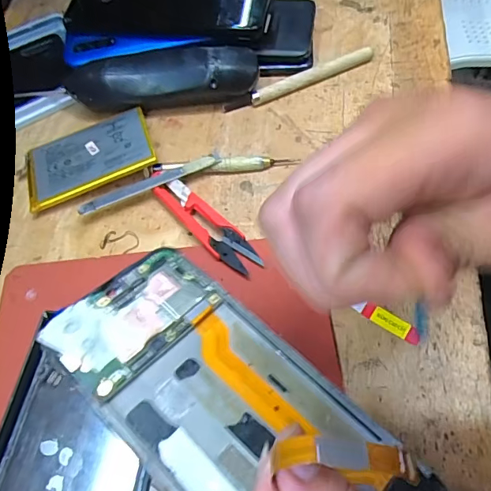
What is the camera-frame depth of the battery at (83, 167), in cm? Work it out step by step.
Opposite edges: (27, 184), (149, 135)
Actual span parallel to the image plane ≈ 9.5 cm
Span in the image = √((149 - 27)² + (184 - 135)²) = 131 px
Focal length ≈ 440 px
Depth = focal length · actual span / span in the image = 440 · 9.5 / 131 = 31.9 cm
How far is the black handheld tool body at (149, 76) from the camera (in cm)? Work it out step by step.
Opposite edges: (66, 89), (259, 68)
Actual span parallel to the image plane ≈ 14.9 cm
Span in the image = √((259 - 66)² + (89 - 68)²) = 194 px
Depth = focal length · actual span / span in the image = 440 · 14.9 / 194 = 33.8 cm
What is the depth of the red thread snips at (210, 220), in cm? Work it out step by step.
Opposite edges: (157, 187), (248, 276)
Actual span parallel to the image plane ≈ 8.5 cm
Span in the image = √((248 - 157)² + (276 - 187)²) = 127 px
Depth = focal length · actual span / span in the image = 440 · 8.5 / 127 = 29.4 cm
